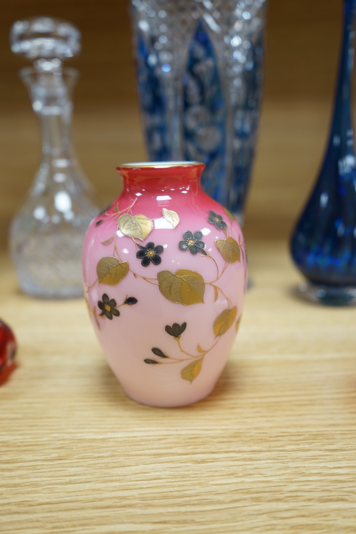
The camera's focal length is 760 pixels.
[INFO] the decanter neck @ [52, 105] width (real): 1.5 in
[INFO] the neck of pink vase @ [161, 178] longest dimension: 2.0 in
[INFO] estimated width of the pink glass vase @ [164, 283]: 4.1 in
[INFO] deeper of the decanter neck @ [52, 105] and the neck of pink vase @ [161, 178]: The decanter neck
